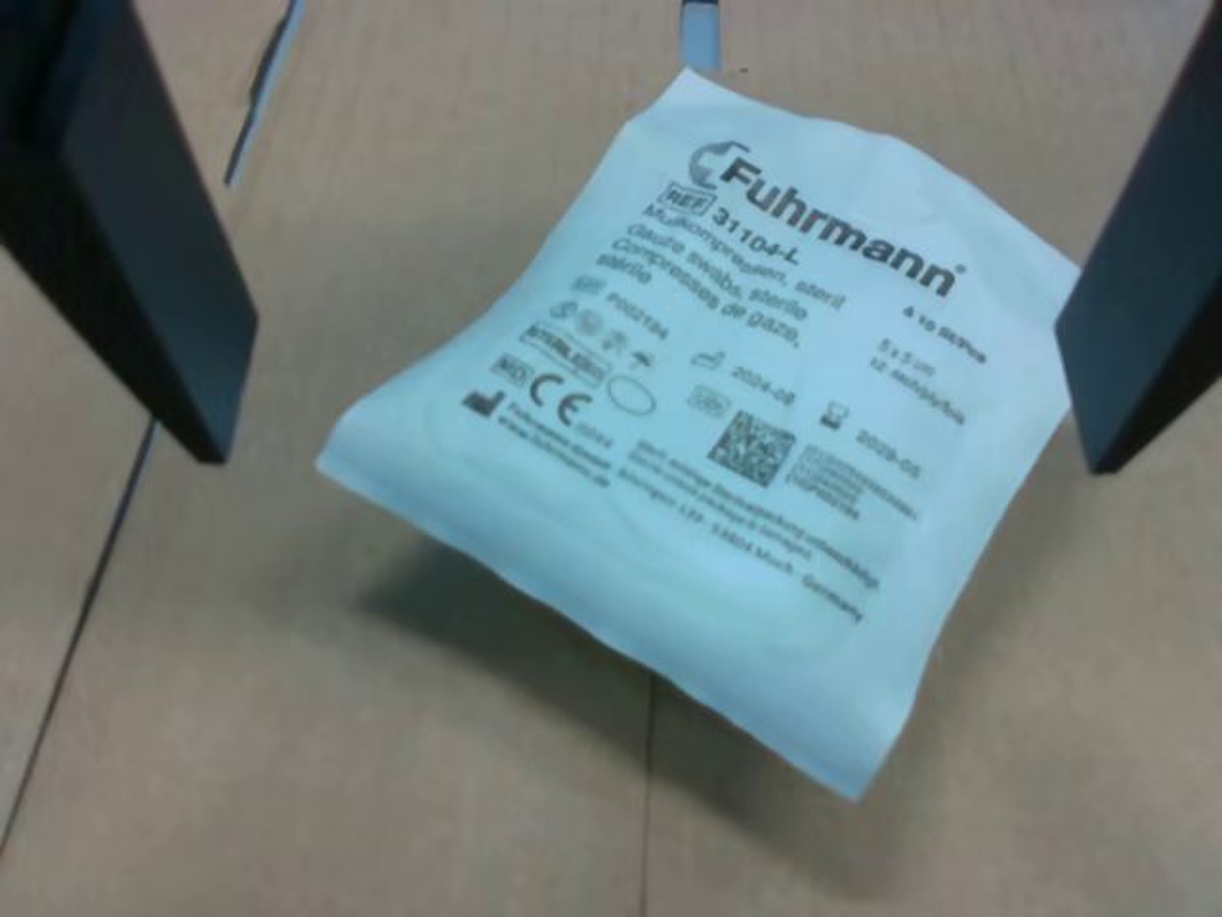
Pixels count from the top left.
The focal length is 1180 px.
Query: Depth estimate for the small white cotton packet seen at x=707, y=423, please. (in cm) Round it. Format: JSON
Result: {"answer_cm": 14}
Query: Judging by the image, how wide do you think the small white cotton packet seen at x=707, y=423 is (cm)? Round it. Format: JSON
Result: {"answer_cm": 7}
